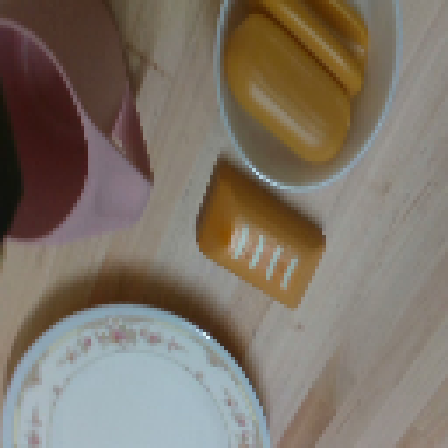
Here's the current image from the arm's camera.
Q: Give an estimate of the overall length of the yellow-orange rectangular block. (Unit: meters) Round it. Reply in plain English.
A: 0.09 m, roughly.
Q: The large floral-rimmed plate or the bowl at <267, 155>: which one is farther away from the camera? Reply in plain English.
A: the large floral-rimmed plate
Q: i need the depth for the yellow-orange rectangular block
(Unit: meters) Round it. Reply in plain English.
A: It's roughly 0.31 m from the lens.
